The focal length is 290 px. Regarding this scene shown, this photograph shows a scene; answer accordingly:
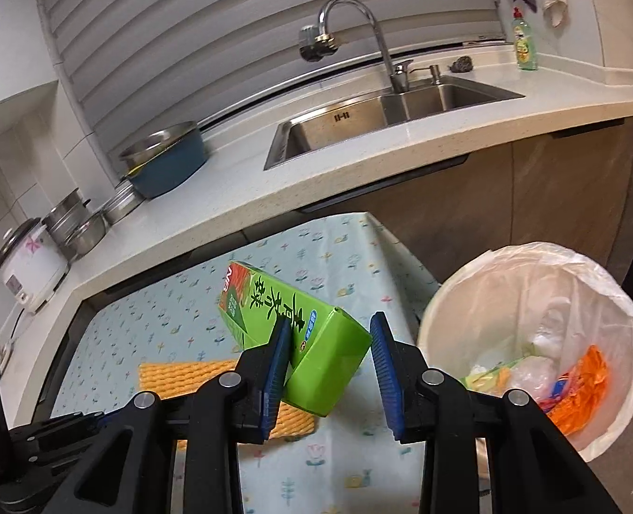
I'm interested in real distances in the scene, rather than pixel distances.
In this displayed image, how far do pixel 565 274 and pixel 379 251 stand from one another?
0.784 feet

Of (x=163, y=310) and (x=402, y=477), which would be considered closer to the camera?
(x=402, y=477)

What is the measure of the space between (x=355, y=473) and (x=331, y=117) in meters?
0.878

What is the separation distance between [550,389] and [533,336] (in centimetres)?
10.3

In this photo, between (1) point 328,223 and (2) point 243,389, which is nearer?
(2) point 243,389

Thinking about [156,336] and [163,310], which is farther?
[163,310]

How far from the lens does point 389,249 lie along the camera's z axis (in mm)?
428

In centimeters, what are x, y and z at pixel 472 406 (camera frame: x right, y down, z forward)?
(4.1, 4.0, 6.2)

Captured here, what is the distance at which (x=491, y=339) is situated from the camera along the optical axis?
35.9cm

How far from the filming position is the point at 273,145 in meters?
0.660

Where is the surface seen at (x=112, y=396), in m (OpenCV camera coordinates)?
(-0.310, 0.209, 0.321)

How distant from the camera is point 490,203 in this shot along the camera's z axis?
1.575ft

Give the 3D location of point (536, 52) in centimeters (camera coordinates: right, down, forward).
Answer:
(74.2, -70.1, 58.7)

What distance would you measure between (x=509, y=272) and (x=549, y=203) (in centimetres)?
36.3

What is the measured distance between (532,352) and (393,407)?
0.403 meters

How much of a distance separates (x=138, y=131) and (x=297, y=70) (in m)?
0.646

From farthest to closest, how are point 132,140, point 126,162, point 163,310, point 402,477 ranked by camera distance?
point 132,140 > point 126,162 > point 163,310 > point 402,477

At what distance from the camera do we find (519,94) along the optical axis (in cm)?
44.5

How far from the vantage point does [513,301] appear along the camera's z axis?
0.318 m

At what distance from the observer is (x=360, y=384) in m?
0.228

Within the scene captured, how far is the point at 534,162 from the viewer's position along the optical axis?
16.68 inches

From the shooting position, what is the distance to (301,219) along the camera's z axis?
472 millimetres

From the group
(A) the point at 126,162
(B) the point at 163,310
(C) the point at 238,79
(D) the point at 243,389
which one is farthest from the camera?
(C) the point at 238,79
